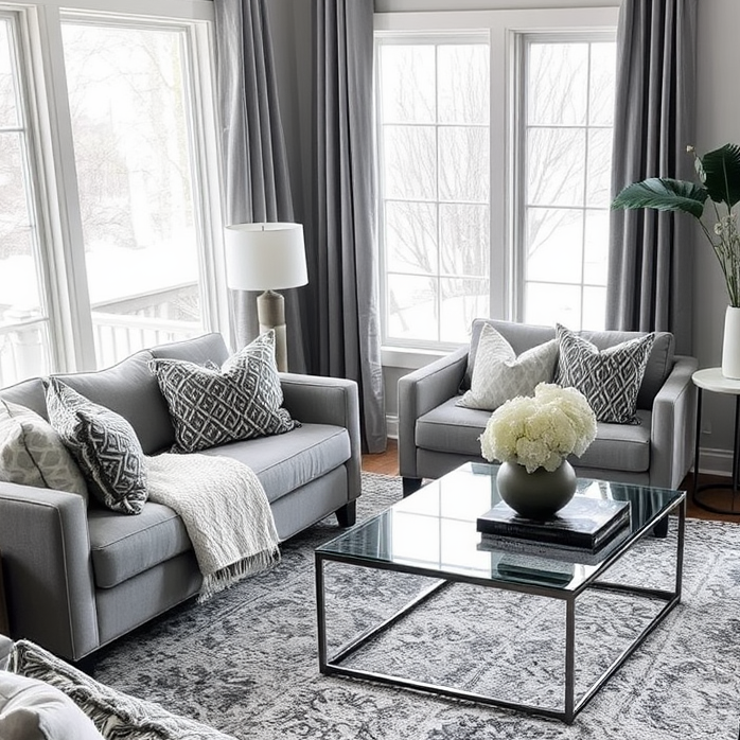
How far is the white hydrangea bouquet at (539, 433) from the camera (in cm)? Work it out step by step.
Endpoints: (484, 428), (597, 428)
True size ≈ 34.9 cm
Size in the image = 597 − 484 = 113 px
Focal length ≈ 1130 px
Depth = focal length × true size ÷ size in the image = 1130 × 34.9 ÷ 113 = 349.0 cm
